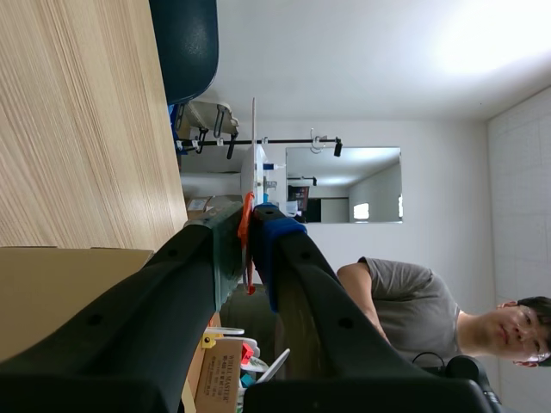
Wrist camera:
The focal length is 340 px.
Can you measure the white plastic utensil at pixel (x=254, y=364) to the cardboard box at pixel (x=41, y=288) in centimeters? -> About 67.9 centimetres.
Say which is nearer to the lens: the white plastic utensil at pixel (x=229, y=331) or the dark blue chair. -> The dark blue chair.
